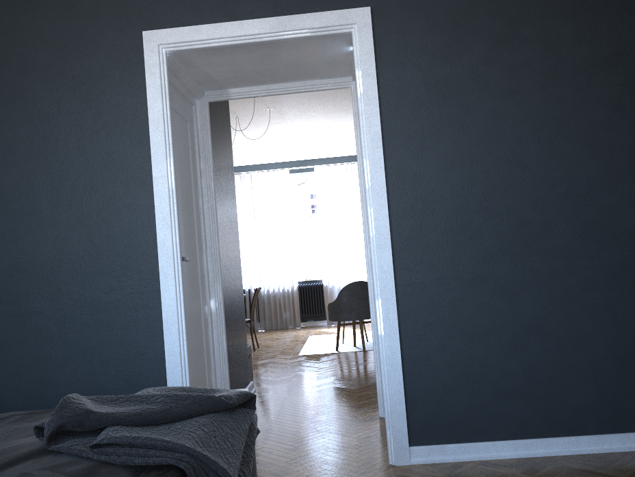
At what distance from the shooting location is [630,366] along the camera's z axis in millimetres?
2945

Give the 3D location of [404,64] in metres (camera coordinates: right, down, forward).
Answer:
(0.44, -0.87, 3.07)

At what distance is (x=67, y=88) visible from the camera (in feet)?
10.4

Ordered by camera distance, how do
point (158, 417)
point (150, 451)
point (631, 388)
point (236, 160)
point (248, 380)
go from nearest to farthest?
point (150, 451), point (158, 417), point (631, 388), point (248, 380), point (236, 160)

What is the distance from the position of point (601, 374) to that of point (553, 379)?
0.23 m

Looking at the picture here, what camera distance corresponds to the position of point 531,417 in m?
2.96

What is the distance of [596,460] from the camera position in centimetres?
281

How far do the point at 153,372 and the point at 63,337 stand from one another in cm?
51

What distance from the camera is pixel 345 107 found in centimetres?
771

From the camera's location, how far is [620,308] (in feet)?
9.71

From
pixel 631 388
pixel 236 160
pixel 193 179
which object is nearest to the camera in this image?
pixel 631 388

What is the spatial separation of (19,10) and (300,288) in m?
7.78

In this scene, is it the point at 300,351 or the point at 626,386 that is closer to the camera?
the point at 626,386

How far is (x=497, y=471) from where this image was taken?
2.77m

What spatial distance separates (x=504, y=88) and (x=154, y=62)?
1779 millimetres

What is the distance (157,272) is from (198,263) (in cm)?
74

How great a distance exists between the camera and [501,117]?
3.03m

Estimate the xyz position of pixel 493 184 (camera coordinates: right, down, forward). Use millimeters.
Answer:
(873, -270, 3021)

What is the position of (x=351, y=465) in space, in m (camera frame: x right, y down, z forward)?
(0.17, 1.13, 3.01)

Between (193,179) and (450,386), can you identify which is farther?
(193,179)

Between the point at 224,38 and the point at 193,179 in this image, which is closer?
the point at 224,38

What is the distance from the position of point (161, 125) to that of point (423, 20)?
4.70ft

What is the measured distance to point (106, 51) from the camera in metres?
3.16
